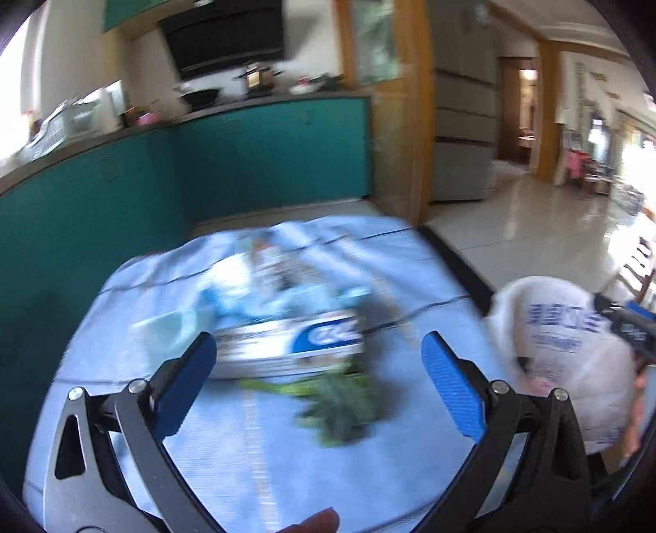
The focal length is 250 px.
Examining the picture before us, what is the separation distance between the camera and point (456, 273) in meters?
1.042

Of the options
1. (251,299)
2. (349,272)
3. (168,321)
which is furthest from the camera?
(349,272)

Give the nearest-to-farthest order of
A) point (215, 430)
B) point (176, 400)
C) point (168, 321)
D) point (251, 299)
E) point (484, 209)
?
point (176, 400) < point (215, 430) < point (168, 321) < point (251, 299) < point (484, 209)

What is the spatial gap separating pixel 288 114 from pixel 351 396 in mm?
1584

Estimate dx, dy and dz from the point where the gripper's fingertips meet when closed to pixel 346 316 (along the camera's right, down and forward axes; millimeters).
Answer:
(25, 9, 81)

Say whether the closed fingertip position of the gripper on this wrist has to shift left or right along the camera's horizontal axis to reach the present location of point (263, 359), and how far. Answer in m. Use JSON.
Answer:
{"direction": "left", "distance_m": 0.043}

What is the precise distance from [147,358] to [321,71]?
2190 millimetres

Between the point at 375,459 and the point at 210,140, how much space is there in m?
1.683

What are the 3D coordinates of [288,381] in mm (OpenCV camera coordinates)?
(-24, 94, 187)

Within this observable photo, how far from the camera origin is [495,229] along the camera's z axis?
136.8cm

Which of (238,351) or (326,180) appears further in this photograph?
(326,180)

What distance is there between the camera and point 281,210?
5.585 feet

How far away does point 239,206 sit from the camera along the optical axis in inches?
64.07

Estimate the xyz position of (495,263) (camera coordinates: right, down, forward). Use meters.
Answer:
(0.942, -0.007, 1.089)

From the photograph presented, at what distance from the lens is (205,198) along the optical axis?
5.061 ft

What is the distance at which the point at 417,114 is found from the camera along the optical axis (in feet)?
3.072

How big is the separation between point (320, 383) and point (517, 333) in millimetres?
347

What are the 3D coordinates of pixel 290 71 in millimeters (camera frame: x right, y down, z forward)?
(-213, -1541, 1556)

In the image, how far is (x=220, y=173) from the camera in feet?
4.841

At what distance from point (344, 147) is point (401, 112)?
21.15 inches

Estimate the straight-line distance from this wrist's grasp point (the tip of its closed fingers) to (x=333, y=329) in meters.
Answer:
0.075

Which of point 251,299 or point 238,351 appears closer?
point 238,351

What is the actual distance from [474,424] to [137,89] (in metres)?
2.512

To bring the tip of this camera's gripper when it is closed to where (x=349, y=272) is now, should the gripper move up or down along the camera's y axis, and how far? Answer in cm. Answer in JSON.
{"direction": "up", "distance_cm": 2.6}

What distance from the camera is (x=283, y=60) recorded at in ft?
4.892

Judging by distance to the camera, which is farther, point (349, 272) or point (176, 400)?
point (349, 272)

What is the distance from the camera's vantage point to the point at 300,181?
5.278ft
